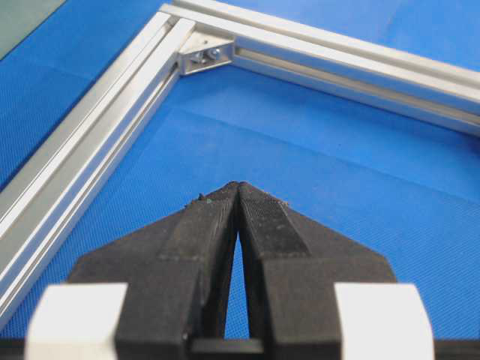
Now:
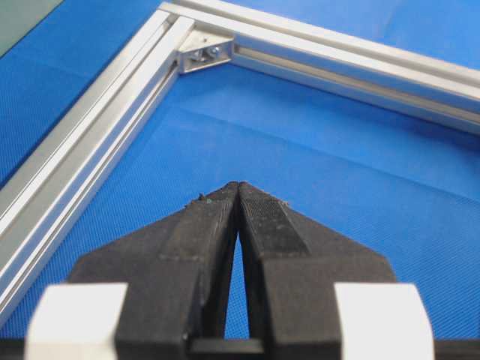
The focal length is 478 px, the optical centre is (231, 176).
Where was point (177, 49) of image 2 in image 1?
[178, 51]
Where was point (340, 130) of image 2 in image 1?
[340, 131]
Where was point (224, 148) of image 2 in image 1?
[224, 149]
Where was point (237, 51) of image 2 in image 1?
[237, 52]
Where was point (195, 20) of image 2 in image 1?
[195, 22]
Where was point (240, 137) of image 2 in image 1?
[240, 139]
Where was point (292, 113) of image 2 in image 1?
[292, 115]
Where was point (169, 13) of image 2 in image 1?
[170, 14]
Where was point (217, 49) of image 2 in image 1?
[217, 50]
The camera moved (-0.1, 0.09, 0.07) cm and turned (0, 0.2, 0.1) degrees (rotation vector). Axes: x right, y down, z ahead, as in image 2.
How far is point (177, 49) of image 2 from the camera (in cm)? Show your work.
In image 1: (178, 51)
Lens distortion: small
With the camera's turn undone = (178, 51) rotated by (0, -0.2, -0.1) degrees = (176, 51)
Parallax in y = 51 − 49 = 2 px, too small to triangulate
Depth ≈ 32.3 cm
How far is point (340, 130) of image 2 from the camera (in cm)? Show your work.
In image 1: (340, 131)
Lens distortion: small
With the camera's turn undone = (340, 131) rotated by (0, -0.2, -0.1) degrees = (338, 131)
Parallax in x = 338 − 340 = -2 px, too small to triangulate
Depth ≈ 30.8 cm
